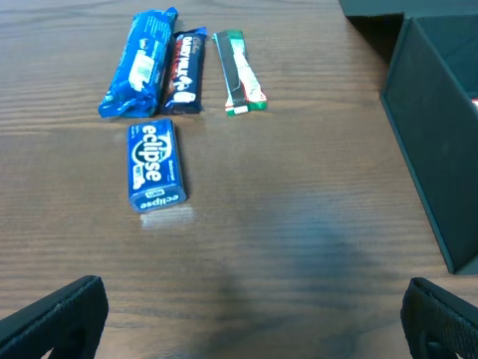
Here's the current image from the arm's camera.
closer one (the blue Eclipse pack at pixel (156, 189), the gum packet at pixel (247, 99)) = blue Eclipse pack
